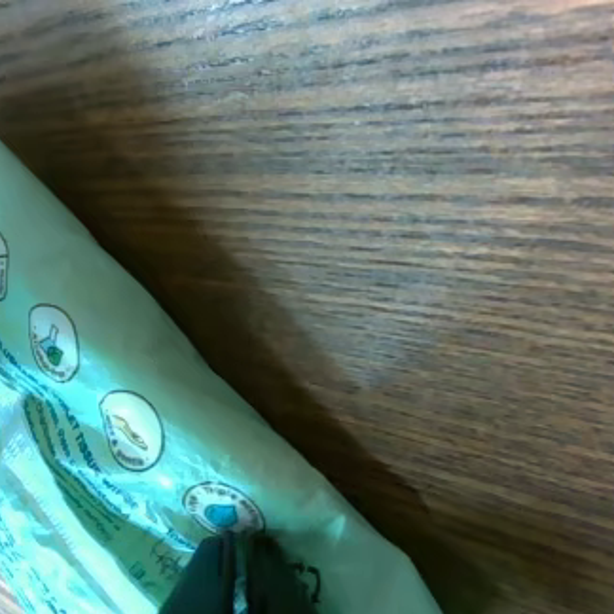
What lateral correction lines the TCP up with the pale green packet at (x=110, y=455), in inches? Left by 0.8 in
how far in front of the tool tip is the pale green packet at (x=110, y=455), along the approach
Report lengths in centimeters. Roughly 0.8 cm
